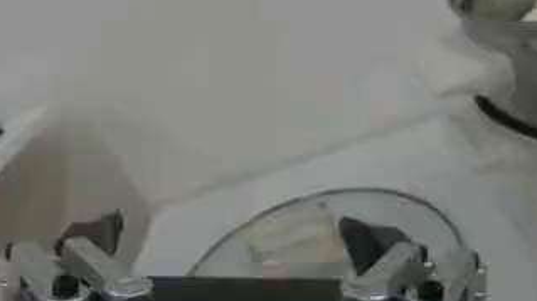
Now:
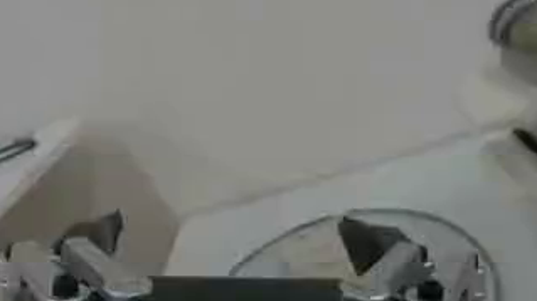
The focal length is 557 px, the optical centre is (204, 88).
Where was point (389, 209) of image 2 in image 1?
[358, 188]
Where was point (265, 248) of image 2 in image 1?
[236, 232]
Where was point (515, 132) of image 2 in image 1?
[476, 100]
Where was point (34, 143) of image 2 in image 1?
[0, 132]
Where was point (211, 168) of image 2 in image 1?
[184, 154]
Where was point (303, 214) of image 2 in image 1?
[277, 196]
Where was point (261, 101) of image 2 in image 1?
[233, 84]
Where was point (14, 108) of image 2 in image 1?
out of view
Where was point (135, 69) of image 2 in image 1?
[104, 55]
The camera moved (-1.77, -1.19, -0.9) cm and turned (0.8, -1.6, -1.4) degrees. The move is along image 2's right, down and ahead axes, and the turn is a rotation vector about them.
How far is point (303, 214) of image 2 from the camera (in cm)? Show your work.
In image 1: (277, 196)
Lens distortion: small
Without the rotation = (277, 196) rotated by (-0.8, 1.6, 1.4) degrees = (290, 206)
Disparity in x = 290 - 303 = -13 px
Pixels from centre = 290 - 204 = 86 px
Depth = (focal length * move right - pixels from centre * move ahead) / disparity = (557 * (-1.77) - 86 * (-0.9)) / (-13) = (-985.89 - (-77.4)) / (-13) = -908.49 / (-13) = 69.9 cm
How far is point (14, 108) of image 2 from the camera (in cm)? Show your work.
In image 1: out of view, so can't triangulate
Depth ≈ 81.8 cm
